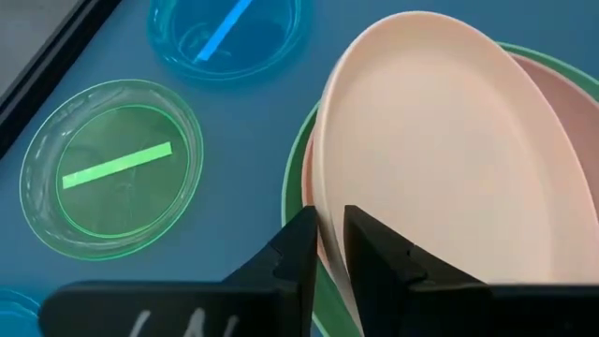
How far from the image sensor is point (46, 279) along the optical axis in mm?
243

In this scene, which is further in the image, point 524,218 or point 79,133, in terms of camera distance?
point 79,133

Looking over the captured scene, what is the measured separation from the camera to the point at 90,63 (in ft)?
0.99

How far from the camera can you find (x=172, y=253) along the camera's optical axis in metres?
0.24

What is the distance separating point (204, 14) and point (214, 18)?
0.49 inches

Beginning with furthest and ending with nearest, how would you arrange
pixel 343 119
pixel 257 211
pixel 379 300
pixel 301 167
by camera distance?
pixel 257 211, pixel 301 167, pixel 343 119, pixel 379 300

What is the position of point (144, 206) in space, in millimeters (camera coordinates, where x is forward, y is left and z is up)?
(255, 133, -29)

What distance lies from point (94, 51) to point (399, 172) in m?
0.33

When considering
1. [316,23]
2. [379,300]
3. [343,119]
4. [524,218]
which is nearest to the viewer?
[379,300]

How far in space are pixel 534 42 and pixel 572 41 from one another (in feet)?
0.11

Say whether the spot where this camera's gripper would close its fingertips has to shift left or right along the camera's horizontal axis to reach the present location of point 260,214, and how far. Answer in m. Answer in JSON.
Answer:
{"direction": "left", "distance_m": 0.044}

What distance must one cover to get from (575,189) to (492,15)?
20.2 centimetres

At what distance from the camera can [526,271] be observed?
160 millimetres

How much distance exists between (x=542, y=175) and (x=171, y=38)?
32.5cm

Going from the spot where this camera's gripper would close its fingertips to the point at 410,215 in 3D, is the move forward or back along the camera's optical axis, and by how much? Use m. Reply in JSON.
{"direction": "forward", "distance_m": 0.030}

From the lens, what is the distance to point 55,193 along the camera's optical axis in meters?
0.26

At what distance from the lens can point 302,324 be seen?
63 millimetres

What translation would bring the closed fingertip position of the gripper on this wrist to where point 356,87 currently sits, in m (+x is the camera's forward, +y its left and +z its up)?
(0.027, -0.014, 0.057)

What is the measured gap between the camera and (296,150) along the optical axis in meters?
0.22

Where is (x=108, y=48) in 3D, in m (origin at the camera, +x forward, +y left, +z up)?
(0.306, 0.198, 0.126)

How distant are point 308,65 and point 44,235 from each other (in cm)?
27.3

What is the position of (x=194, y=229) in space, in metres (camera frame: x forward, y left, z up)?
(0.247, 0.088, -0.047)

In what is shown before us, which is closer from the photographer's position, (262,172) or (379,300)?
(379,300)

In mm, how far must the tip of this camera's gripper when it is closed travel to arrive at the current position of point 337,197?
17

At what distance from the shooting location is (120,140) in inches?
10.77

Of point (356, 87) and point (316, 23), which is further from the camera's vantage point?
point (316, 23)

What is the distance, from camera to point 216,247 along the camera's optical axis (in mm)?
242
